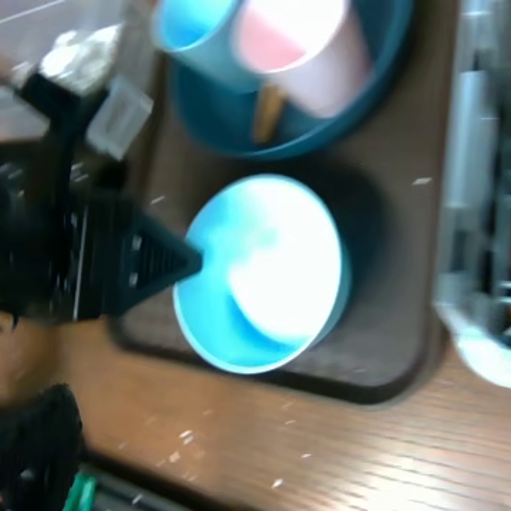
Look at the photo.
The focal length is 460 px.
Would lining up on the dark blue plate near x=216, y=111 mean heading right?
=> no
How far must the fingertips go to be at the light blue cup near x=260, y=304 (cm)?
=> roughly 23.8cm
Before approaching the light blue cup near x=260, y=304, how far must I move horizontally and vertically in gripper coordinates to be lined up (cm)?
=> left: 2.7cm, down: 10.0cm
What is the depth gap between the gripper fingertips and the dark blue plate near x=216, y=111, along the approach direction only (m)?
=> roughly 0.334m
